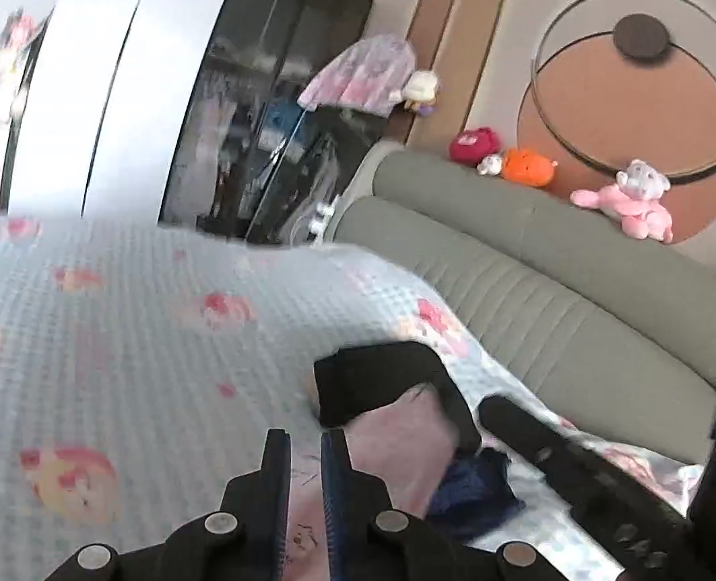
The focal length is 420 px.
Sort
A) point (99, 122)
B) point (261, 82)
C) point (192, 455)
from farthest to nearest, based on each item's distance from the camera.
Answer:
point (261, 82), point (99, 122), point (192, 455)

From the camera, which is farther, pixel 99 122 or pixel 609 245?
pixel 99 122

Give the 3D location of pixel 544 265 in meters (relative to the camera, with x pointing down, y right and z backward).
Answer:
(-0.074, 0.489, -1.010)

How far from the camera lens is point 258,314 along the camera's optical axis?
951mm

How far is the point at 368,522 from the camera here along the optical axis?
7.9 centimetres

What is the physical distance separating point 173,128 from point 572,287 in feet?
5.770

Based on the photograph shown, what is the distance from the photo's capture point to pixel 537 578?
60 mm

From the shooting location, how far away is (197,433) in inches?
20.48

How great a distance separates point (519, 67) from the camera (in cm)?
124.6

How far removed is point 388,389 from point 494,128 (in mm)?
1092

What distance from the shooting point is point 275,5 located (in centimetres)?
174.2

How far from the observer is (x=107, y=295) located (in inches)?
30.43

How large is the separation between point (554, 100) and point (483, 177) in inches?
15.10

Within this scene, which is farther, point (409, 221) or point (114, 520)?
point (409, 221)

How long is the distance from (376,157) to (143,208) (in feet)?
3.673

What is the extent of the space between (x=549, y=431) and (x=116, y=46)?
205.2cm

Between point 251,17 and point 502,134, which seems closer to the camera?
point 502,134

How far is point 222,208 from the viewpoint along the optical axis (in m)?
2.063

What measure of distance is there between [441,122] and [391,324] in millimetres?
976

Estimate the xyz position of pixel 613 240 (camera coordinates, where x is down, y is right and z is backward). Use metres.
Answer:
(-0.135, 0.624, -0.867)

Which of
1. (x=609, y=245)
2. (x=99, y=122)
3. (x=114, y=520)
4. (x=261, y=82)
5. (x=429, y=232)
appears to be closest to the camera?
(x=114, y=520)

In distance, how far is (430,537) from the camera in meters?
0.072

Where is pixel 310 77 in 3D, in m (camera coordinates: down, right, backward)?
(-1.149, -0.220, -2.010)
